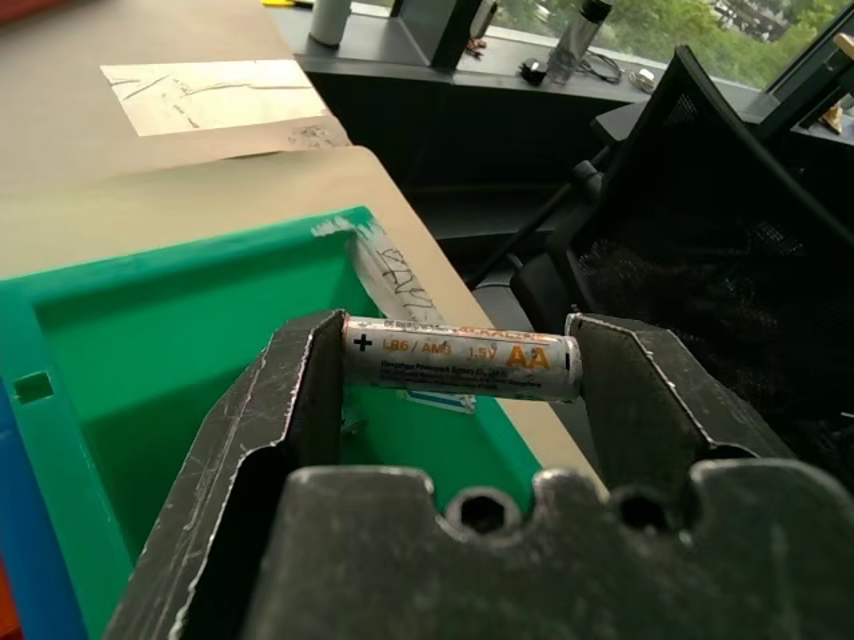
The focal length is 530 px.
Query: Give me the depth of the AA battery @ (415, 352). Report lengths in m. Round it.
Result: 0.10 m
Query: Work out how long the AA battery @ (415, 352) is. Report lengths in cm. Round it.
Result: 4 cm
